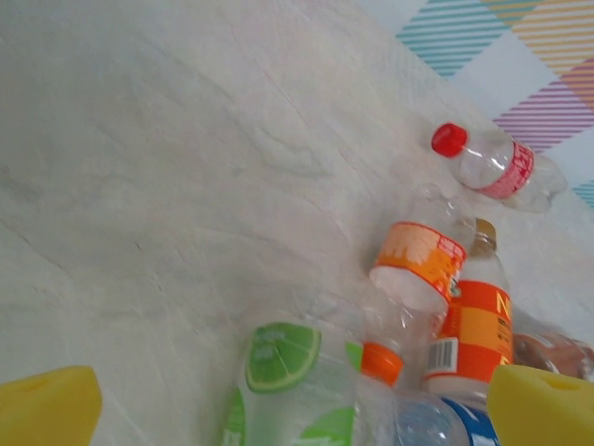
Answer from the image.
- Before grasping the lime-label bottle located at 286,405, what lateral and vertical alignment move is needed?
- 2 mm left / 75 mm down
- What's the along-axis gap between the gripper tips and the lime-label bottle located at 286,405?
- 59 mm
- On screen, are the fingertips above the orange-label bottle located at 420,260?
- no
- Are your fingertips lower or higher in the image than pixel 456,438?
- higher
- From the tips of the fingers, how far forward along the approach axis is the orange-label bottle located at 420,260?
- 166 mm
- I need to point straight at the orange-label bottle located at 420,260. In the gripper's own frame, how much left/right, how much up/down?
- 89 mm right / 58 mm down
